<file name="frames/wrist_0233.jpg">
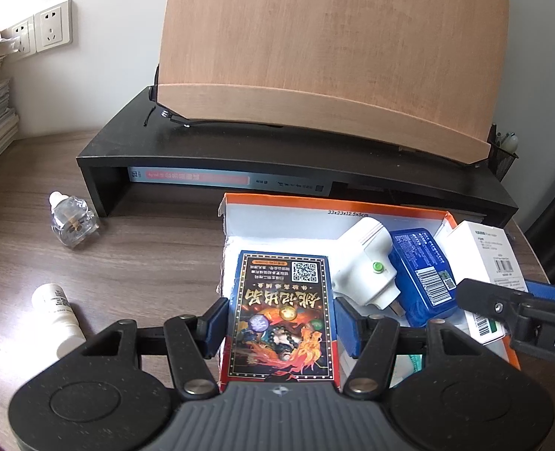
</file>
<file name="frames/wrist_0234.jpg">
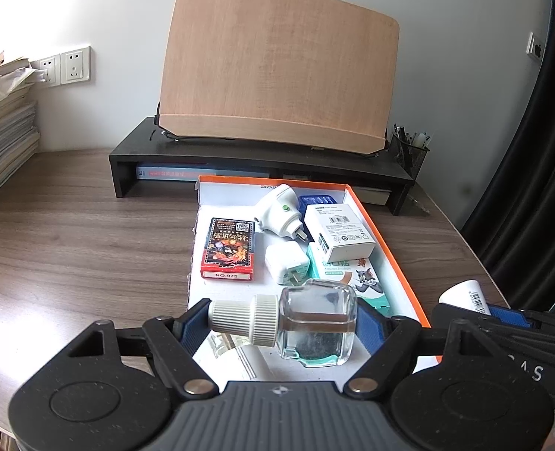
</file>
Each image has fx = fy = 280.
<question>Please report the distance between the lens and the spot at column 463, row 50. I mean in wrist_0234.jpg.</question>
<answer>Approximately 46.2 centimeters.</answer>
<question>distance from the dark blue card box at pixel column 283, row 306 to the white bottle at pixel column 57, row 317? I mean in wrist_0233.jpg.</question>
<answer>That's roughly 16.3 centimeters.</answer>
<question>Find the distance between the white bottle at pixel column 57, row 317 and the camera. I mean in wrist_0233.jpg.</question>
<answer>Roughly 14.6 centimeters from the viewpoint.</answer>
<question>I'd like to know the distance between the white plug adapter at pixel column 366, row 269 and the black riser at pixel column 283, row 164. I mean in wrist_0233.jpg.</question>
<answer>Close to 10.3 centimeters.</answer>
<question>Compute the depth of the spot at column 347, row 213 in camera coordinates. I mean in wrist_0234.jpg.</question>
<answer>Roughly 33.7 centimeters.</answer>
